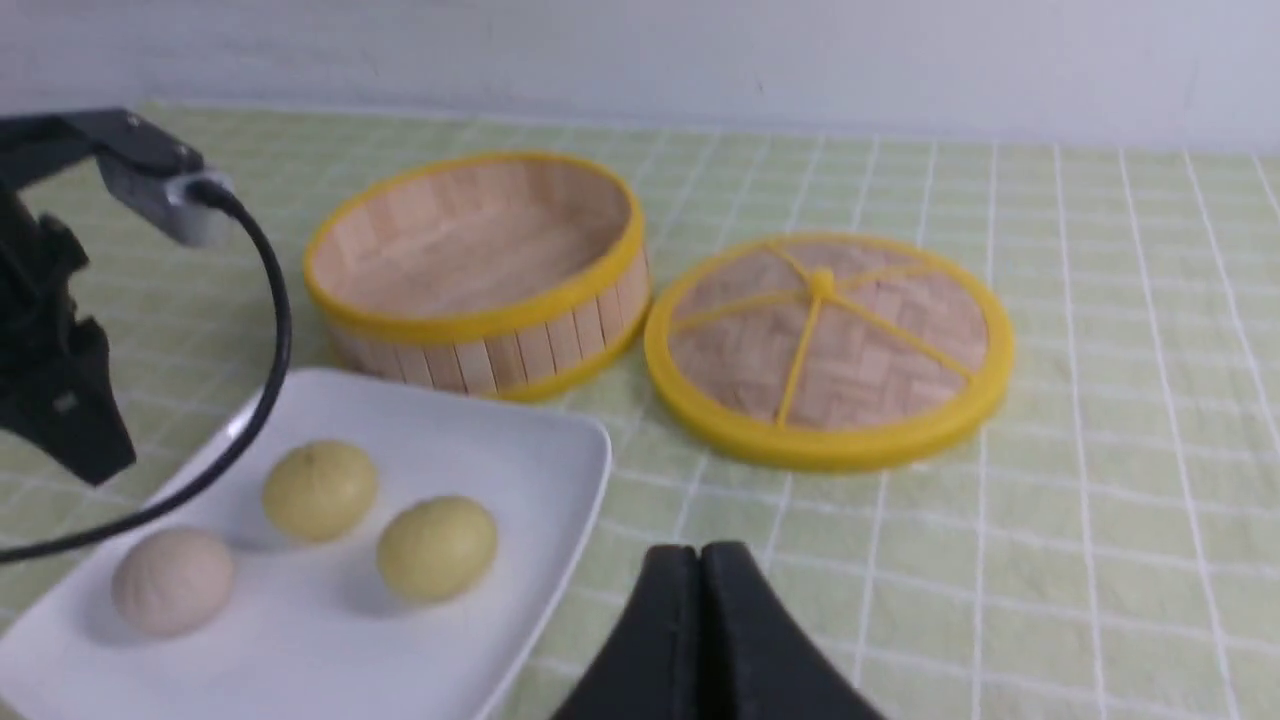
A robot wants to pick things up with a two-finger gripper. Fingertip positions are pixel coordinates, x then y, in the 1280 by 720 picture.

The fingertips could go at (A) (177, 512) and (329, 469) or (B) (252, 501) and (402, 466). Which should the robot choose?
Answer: B

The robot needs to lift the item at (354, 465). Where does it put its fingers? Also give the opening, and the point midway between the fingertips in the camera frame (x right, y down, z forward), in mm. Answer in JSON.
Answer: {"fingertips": [[280, 550], [381, 460]], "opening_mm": 73, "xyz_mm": [-173, 67, 483]}

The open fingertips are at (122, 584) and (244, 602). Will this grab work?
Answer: Yes

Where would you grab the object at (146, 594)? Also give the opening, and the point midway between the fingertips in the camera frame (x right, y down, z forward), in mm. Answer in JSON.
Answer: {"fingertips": [[119, 670], [251, 530]], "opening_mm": 89, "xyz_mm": [-231, 108, 448]}

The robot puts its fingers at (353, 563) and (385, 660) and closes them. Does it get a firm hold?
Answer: No

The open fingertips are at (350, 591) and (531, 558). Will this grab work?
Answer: Yes

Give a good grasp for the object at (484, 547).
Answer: [[386, 634], [490, 503]]

